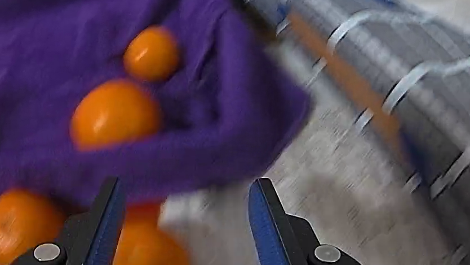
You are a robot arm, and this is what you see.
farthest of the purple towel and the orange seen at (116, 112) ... The purple towel.
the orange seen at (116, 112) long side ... 1.7 inches.
